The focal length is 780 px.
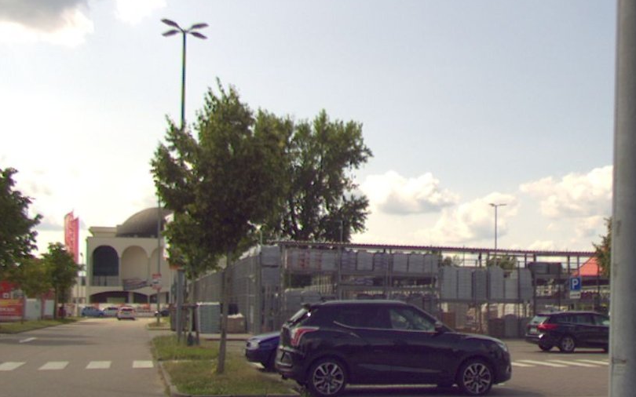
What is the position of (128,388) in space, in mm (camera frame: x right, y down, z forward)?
(-3440, 3380, 14388)

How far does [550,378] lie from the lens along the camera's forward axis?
1785cm

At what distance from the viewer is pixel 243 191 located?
49.8 ft

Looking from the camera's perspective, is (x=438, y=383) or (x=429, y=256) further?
(x=429, y=256)

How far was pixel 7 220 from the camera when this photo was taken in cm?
3521

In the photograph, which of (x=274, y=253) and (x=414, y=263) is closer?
(x=414, y=263)

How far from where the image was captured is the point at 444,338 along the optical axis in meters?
13.0

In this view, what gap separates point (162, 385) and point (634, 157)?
44.5 ft

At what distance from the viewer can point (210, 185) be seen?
14.7m

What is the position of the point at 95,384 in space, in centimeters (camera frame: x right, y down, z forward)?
(-429, 350, 1534)

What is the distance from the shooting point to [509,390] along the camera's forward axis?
14.6m

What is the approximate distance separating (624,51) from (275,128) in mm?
13916

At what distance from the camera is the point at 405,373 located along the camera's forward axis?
12718 mm

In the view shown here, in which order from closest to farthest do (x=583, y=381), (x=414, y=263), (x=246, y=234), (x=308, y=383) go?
1. (x=308, y=383)
2. (x=246, y=234)
3. (x=583, y=381)
4. (x=414, y=263)

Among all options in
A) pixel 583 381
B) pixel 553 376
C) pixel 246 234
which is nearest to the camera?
pixel 246 234

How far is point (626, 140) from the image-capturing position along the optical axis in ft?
7.95

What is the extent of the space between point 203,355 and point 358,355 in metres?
10.3

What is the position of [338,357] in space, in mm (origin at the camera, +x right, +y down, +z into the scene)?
(349, 2504, 12556)

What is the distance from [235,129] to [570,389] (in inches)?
323

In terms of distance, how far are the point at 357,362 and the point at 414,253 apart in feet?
93.6

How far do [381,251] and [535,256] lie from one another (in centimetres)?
890

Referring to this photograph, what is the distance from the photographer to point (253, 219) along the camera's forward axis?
15.3m
